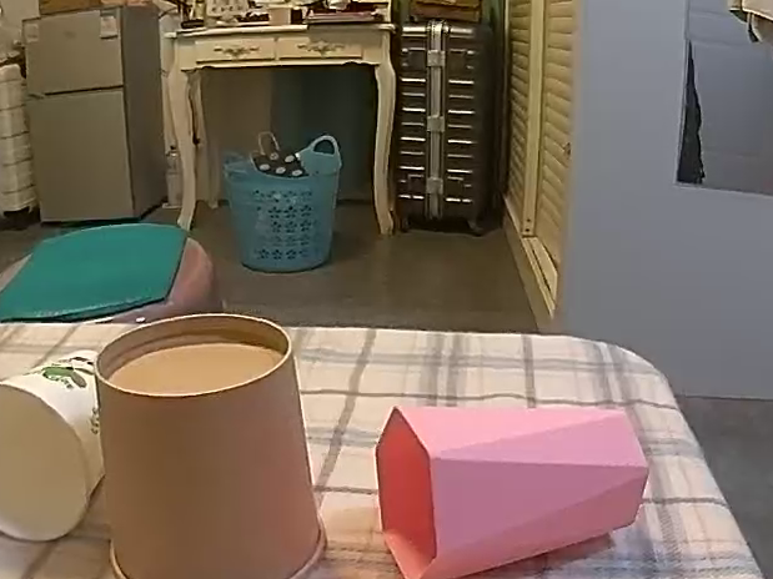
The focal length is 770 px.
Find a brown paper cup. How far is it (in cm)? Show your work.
Position in the image: (212, 510)
Opposite edges: (105, 481), (305, 448)
Size in the image = sqrt((305 - 105)**2 + (481 - 448)**2) = 203 px
Actual size ~ 7.3 cm
Distance from the camera = focal length * actual size / size in the image = 770 * 7.3 / 203 = 27.7 cm
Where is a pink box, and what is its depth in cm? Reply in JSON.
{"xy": [476, 488], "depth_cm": 26.2}
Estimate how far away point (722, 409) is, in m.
1.456
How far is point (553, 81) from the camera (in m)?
1.674
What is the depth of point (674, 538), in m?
0.303
